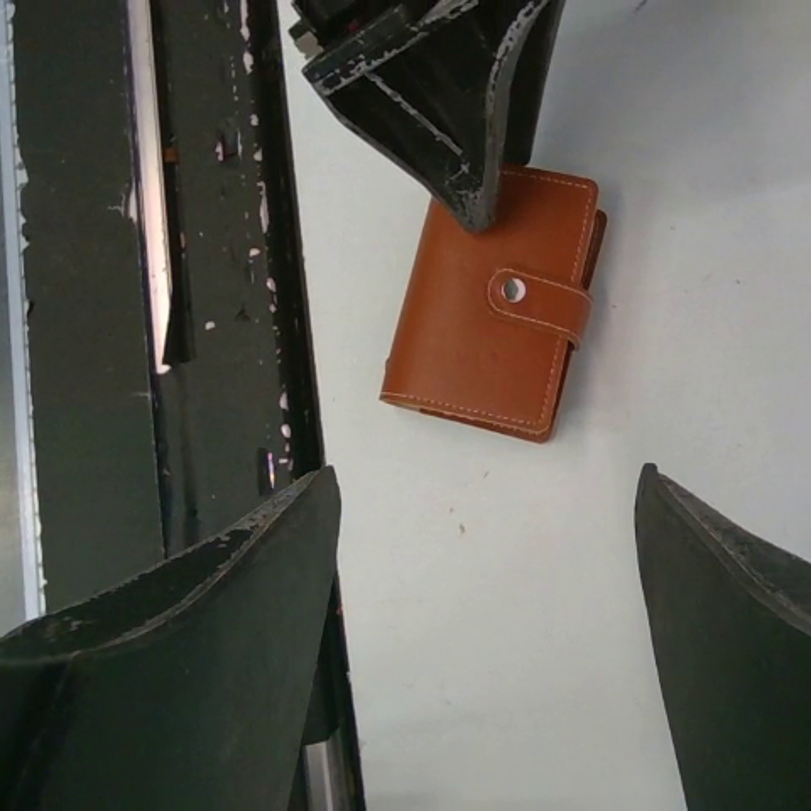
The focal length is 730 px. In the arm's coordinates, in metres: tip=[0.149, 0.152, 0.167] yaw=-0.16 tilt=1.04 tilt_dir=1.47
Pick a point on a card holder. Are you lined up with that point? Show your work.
Card holder: at (494, 316)
Spot straight below the gripper: (523, 499)
Offset right in the picture ≈ -0.009 m
Offset up in the picture ≈ 0.071 m
Picture right, in the arm's axes = (cos(yaw), sin(yaw)) = (cos(-0.16), sin(-0.16)) = (0.987, -0.159)
Picture up, in the arm's axes = (-sin(yaw), cos(yaw)) = (0.159, 0.987)
Move = offset right * picture right + offset up * picture up = -0.009 * (0.987, -0.159) + 0.071 * (0.159, 0.987) = (0.002, 0.072) m
New position = tip + move = (0.149, 0.152) + (0.002, 0.072) = (0.151, 0.224) m
Length of the move = sqrt(0.002^2 + 0.072^2) = 0.072 m
Lined up (within 0.02 m)? 0.072 >= 0.02, so no
